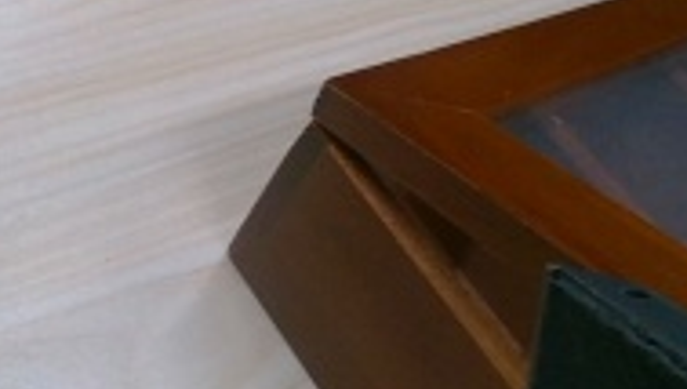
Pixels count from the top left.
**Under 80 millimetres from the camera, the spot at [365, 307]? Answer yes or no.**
no

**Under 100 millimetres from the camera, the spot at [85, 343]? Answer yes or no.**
no

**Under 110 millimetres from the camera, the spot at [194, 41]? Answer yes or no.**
no

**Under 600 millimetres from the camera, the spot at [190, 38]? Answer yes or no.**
yes

